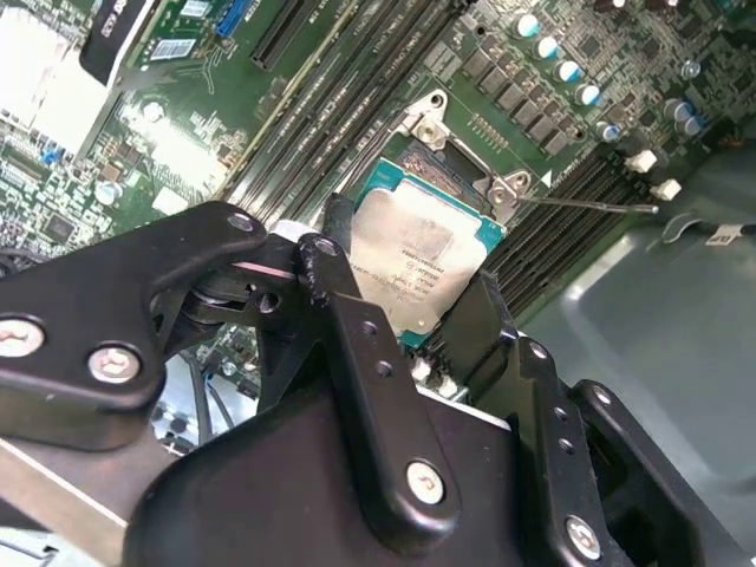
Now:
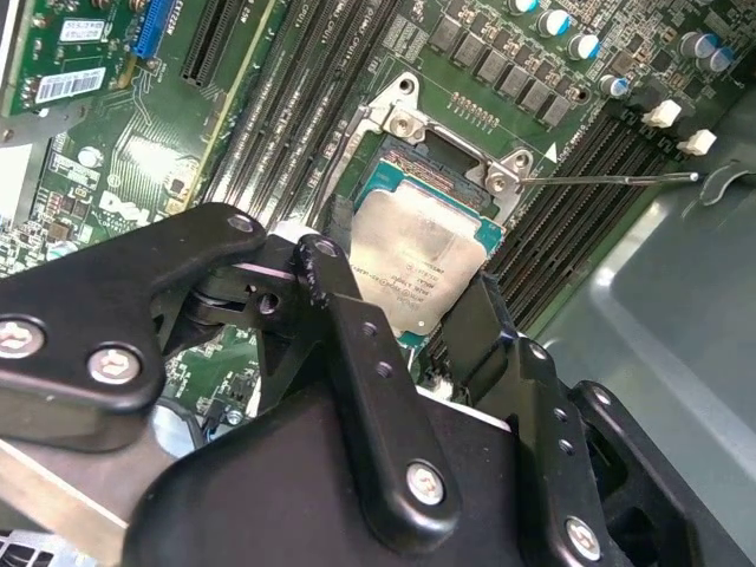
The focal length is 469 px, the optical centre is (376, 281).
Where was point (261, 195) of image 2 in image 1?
[295, 172]
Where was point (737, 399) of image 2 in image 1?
[665, 396]
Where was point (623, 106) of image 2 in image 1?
[611, 149]
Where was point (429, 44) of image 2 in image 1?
[461, 69]
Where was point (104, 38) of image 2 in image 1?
[204, 16]
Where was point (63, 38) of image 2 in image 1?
[182, 12]
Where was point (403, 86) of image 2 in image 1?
[434, 100]
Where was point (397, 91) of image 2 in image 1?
[428, 103]
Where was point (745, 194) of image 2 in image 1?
[697, 238]
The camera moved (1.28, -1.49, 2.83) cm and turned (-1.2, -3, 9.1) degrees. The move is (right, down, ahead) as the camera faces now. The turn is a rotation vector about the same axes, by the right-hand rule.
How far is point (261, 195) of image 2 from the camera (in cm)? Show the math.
Same point in image 1: (295, 172)
Lens distortion: small
Without the rotation = (295, 172) rotated by (1.2, 3, -9.1) degrees = (303, 175)
Disparity in x = 303 − 261 = 42 px
Pixels from centre = 303 − 376 = -73 px
Depth = (focal length × move right − pixels from centre × move ahead) ÷ disparity = (469 × 1.28 − (-73) × 2.83) ÷ 42 = (600.32 − (-206.59)) ÷ 42 = 806.91 ÷ 42 = 19.2 cm
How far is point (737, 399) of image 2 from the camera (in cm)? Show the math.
Same point in image 1: (665, 396)
Lens distortion: small
Without the rotation = (665, 396) rotated by (1.2, 3, -9.1) degrees = (713, 339)
Disparity in y = 339 − 399 = -60 px
Pixels from centre = 339 − 281 = 58 px
Depth = (focal length × move down − pixels from centre × move ahead) ÷ disparity = (469 × (-1.49) − 58 × 2.83) ÷ (-60) = (-698.81 − 164.14) ÷ (-60) = -862.95 ÷ (-60) = 14.4 cm
